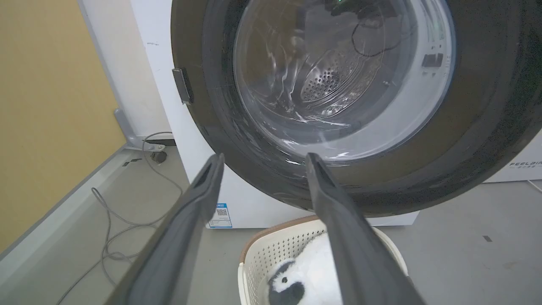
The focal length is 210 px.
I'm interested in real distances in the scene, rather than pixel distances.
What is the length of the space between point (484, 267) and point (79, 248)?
1.183 metres

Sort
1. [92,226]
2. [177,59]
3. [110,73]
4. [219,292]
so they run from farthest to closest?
[110,73]
[92,226]
[219,292]
[177,59]

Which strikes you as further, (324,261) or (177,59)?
(324,261)

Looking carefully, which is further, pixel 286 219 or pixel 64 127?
pixel 64 127

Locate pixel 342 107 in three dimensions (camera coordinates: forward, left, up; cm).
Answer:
(43.3, -15.5, 8.4)

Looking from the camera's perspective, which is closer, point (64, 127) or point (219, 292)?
point (219, 292)

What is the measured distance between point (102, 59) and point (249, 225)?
949 millimetres

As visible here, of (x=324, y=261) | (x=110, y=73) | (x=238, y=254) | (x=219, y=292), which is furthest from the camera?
(x=110, y=73)

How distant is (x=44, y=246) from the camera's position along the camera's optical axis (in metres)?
0.649

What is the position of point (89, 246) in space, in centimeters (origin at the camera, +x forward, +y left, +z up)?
(64.5, 58.1, -32.2)

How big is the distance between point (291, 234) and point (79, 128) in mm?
894

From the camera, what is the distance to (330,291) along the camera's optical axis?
401 millimetres

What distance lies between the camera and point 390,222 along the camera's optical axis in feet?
1.901

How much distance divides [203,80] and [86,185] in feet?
2.750

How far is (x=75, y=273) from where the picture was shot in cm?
57.0

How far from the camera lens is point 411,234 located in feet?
1.961

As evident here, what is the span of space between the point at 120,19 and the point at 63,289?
0.947 m

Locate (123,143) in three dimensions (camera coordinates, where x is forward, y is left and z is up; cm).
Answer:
(100.5, 71.2, 2.0)

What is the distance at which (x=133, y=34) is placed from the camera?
829 mm

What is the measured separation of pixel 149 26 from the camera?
1.086 feet

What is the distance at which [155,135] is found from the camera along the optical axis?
1088 mm

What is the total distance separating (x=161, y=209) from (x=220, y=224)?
0.291 meters

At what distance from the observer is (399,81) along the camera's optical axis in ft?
1.245
